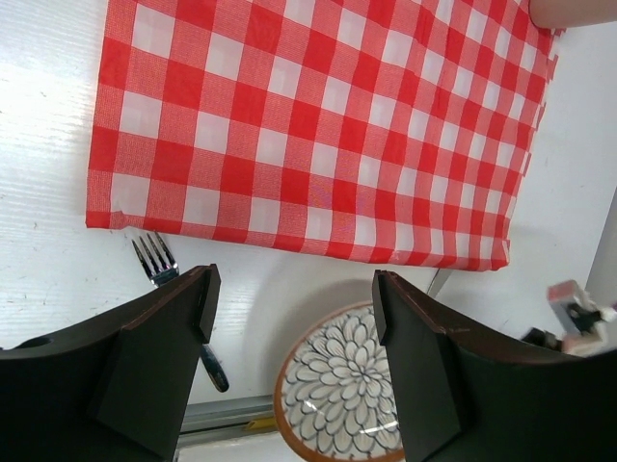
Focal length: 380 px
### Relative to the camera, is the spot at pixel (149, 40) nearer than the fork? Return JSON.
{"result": true}

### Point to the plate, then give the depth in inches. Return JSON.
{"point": [344, 390], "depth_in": 16.6}

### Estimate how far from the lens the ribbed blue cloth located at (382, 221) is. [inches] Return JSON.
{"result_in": null}

